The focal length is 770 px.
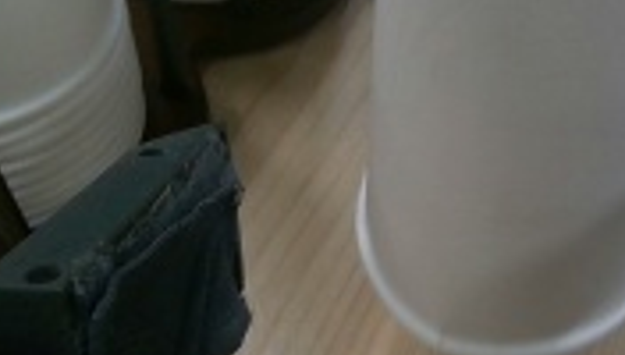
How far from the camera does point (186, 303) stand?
8.9cm

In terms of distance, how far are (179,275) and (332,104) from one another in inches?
6.99

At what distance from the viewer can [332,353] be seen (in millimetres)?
214

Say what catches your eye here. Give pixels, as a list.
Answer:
- cup [552,86]

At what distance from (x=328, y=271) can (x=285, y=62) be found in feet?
0.261

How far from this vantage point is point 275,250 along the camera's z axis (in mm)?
230

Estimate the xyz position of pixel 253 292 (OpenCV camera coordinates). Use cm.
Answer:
(-1.5, 3.2, 22.3)

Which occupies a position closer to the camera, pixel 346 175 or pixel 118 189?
pixel 118 189

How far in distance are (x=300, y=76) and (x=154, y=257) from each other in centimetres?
18.9

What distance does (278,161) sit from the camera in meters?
0.247

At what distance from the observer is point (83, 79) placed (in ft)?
0.629

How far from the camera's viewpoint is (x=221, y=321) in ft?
0.327

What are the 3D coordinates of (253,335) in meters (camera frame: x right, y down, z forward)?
(-0.015, 0.042, 0.216)

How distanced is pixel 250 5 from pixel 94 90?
80 millimetres

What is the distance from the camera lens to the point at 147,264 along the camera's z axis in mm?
80

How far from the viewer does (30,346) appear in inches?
2.82

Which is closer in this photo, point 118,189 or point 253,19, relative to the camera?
point 118,189
